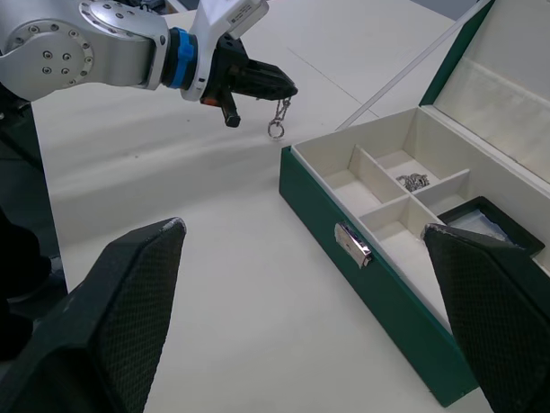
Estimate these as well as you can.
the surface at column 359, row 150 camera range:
34 centimeters.
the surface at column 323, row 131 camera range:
41 centimeters.
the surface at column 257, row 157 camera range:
38 centimeters.
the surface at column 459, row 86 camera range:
35 centimeters.
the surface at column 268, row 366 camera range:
23 centimeters.
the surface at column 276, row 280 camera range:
28 centimeters.
